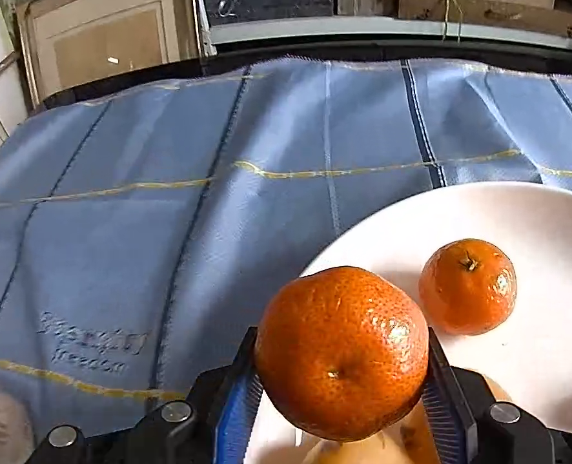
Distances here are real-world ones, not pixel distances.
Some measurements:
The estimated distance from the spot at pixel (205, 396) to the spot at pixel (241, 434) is 12 millimetres.
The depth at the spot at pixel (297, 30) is 1065 millimetres.
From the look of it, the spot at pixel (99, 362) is 204 millimetres from the camera.
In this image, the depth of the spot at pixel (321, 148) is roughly 294 millimetres.
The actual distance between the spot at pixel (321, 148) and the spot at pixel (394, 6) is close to 944 millimetres.
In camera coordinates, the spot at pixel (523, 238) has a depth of 190 millimetres.
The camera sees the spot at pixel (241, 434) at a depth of 86 millimetres.
